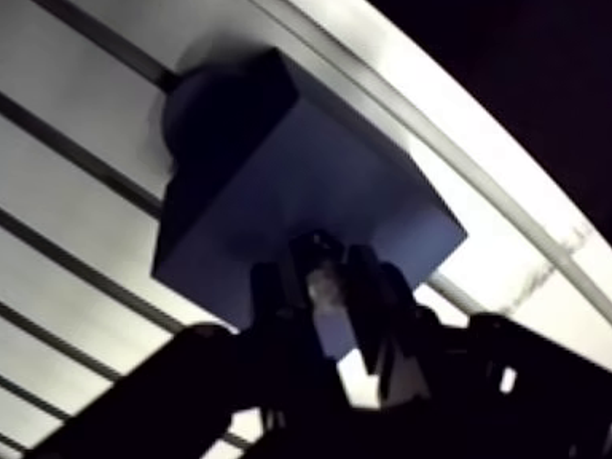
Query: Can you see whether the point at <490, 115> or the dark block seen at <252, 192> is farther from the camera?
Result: point at <490, 115>
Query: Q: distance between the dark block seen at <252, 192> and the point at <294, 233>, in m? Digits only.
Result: 0.018
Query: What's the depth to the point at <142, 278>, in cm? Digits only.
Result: 27.7
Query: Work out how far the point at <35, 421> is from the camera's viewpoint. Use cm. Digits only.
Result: 32.5
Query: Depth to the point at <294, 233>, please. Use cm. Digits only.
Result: 18.3
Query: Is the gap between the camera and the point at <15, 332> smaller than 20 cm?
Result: No.
